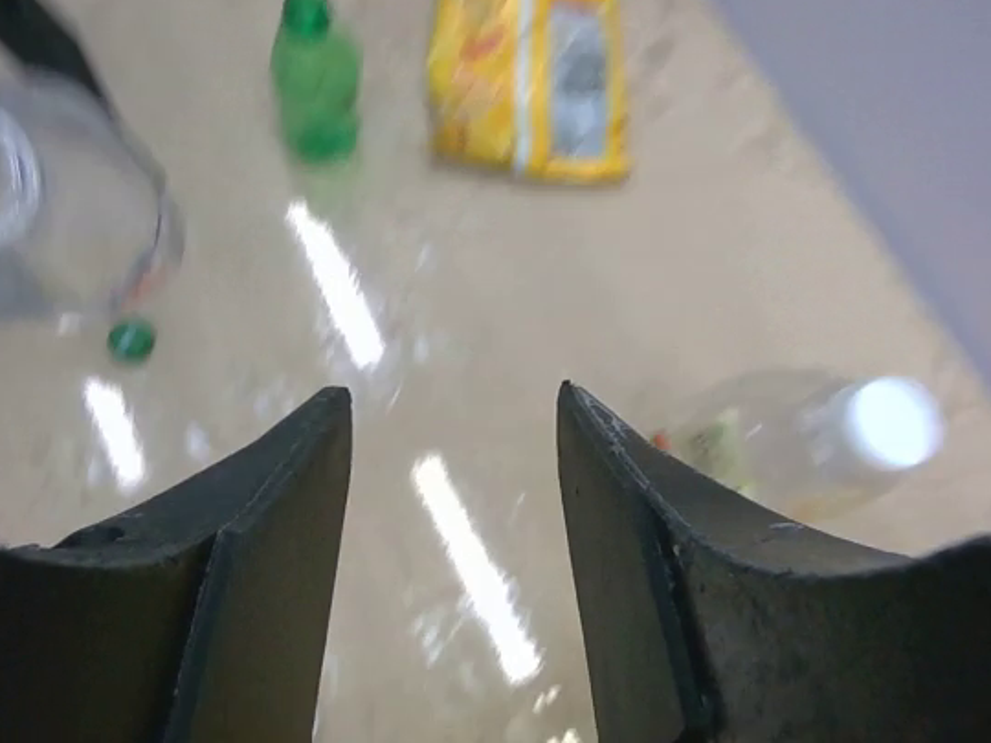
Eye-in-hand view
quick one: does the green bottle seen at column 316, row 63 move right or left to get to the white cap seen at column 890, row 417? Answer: right
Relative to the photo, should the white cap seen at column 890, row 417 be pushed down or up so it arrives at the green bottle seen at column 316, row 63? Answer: up
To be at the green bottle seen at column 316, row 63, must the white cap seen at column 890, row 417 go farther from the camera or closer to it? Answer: farther
